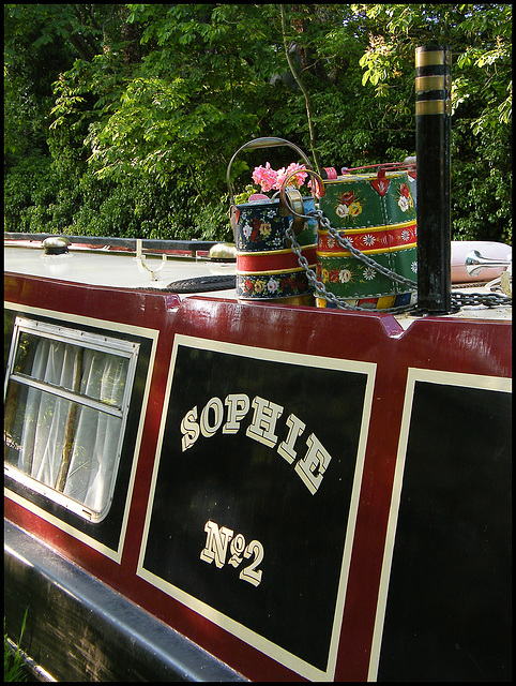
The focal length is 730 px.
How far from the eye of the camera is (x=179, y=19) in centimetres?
1076

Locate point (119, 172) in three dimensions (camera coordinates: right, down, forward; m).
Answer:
(-2.16, -2.66, 11.44)

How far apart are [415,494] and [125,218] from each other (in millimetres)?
13574

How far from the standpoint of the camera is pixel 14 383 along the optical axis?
3145mm

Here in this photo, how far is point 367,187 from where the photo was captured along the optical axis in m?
2.00

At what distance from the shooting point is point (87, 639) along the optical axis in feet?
8.21

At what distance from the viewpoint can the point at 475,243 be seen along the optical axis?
8.44 ft

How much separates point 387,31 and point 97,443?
783 cm

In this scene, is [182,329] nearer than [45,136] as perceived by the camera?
Yes

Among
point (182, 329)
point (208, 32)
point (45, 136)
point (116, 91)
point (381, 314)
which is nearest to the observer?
point (381, 314)

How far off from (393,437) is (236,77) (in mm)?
10296

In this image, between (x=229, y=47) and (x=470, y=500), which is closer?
(x=470, y=500)

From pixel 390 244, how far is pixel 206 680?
4.31 feet

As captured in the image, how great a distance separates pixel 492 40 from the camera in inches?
331

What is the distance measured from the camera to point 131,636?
229cm

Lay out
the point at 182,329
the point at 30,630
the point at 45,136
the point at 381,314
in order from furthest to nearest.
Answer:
the point at 45,136 > the point at 30,630 > the point at 182,329 > the point at 381,314

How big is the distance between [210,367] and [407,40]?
7.83 m

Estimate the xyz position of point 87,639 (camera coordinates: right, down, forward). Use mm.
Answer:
(-582, 1010, 2504)

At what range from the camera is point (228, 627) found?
6.77 ft

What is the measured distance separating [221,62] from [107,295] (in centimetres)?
893

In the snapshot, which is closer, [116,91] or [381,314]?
[381,314]

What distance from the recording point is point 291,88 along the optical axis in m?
11.5

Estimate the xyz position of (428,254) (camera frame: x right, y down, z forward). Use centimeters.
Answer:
(45, -23, 192)
